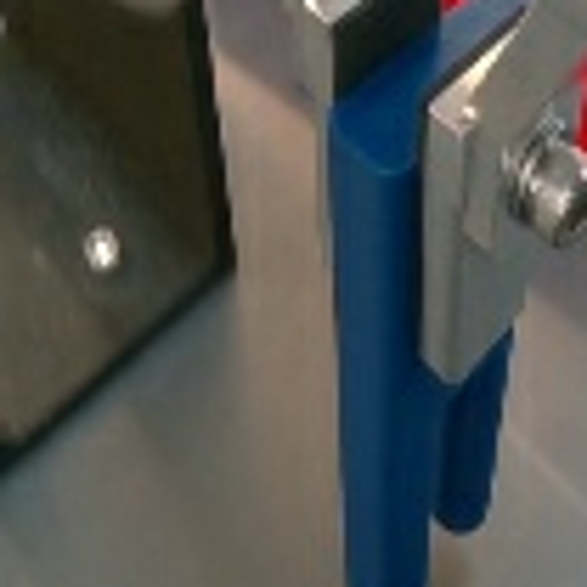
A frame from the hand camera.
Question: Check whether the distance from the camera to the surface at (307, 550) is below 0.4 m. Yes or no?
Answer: yes

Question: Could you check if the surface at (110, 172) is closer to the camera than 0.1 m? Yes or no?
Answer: no

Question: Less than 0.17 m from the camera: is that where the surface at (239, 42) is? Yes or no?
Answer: no

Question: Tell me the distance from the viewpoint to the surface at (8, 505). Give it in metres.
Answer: Its depth is about 0.240 m.

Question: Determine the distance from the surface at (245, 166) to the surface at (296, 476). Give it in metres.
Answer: It's about 0.094 m.

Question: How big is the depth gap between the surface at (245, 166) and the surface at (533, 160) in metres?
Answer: Close to 0.187 m.

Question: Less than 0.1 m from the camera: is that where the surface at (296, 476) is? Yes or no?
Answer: no

